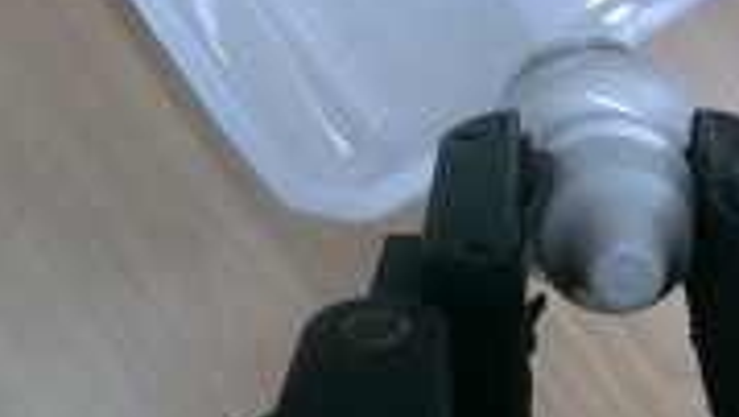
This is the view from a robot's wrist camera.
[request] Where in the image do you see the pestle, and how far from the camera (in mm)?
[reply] I don't see any pestle in this image.
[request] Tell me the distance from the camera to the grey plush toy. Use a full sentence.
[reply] This image doesn't seem to have a grey plush toy in it.
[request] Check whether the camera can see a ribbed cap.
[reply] Yes
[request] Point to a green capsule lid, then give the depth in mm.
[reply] I can't spot any green capsule lid.
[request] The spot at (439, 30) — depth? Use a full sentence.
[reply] The range from the camera to the spot at (439, 30) is 320 millimetres.
